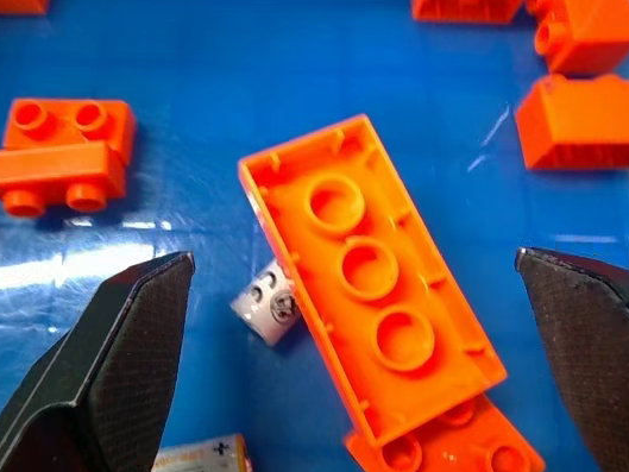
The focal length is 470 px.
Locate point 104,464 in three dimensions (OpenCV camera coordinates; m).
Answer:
(-0.028, 0.030, 0.060)

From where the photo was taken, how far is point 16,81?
14.3cm

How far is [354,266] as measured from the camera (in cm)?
10.7

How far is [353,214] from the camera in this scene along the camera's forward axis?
0.11 metres

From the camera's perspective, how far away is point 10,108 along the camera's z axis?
0.458 feet

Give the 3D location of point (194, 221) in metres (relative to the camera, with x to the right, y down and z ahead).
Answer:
(-0.034, -0.004, 0.132)

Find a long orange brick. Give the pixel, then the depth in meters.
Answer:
[372, 274], 0.107 meters

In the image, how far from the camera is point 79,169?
11.6cm

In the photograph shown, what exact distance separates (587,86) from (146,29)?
0.14 meters

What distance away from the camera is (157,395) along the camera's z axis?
77mm

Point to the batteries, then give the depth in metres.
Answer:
(266, 303), 0.113 metres

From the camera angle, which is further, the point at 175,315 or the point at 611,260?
the point at 611,260

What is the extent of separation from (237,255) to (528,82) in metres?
0.11

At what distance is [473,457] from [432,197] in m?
0.07

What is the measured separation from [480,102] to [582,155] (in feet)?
0.11

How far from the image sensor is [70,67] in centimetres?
14.6

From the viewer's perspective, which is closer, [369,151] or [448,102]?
[369,151]

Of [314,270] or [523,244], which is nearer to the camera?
[314,270]

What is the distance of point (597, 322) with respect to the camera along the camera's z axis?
0.260 ft
